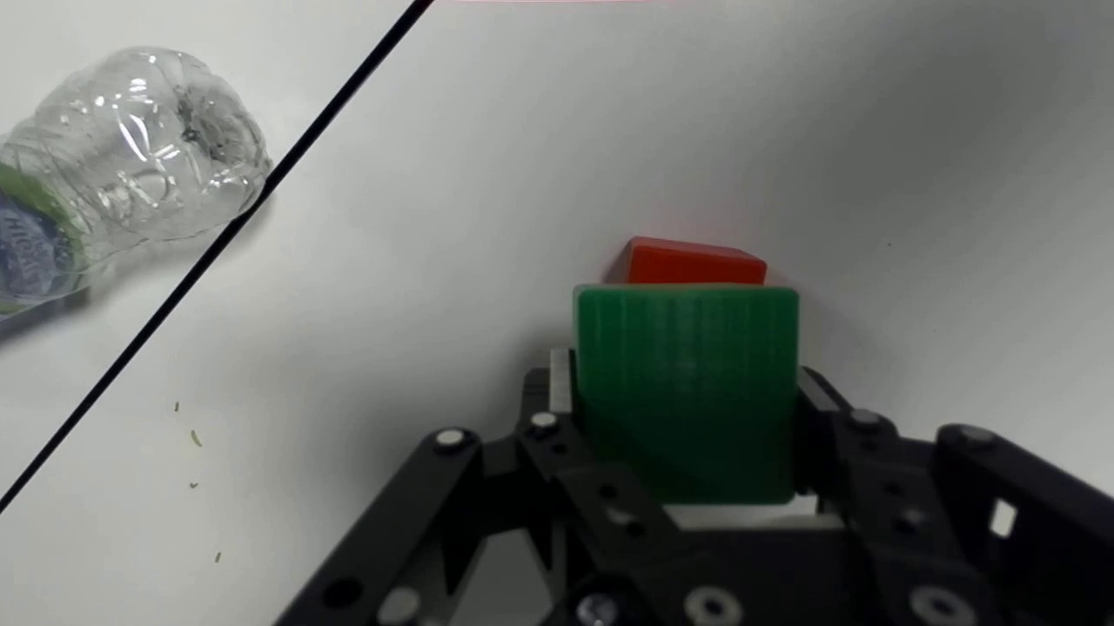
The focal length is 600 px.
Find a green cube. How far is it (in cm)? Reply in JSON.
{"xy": [687, 417], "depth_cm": 14.0}
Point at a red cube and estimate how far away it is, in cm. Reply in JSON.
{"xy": [696, 263], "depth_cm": 22.2}
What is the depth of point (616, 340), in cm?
13.9
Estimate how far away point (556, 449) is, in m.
0.118
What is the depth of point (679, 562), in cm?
7.9
